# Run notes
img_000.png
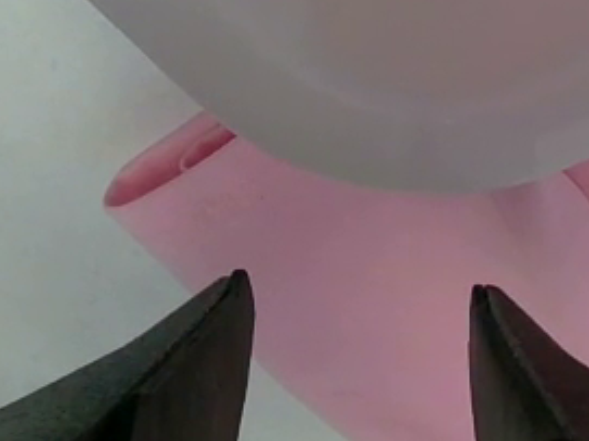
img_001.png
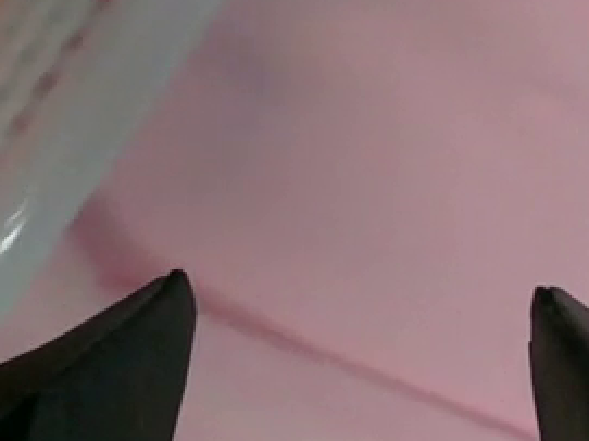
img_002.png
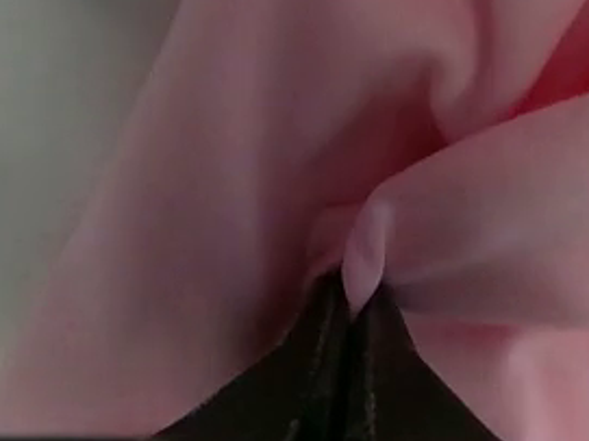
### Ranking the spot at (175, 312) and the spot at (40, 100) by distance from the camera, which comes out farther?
The spot at (175, 312).

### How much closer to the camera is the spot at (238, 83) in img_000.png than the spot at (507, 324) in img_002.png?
0.056 m.

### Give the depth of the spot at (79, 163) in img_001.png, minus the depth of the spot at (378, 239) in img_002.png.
0.033 m.

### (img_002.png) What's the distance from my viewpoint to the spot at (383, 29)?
0.119 m.

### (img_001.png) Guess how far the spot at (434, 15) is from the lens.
0.300 m.

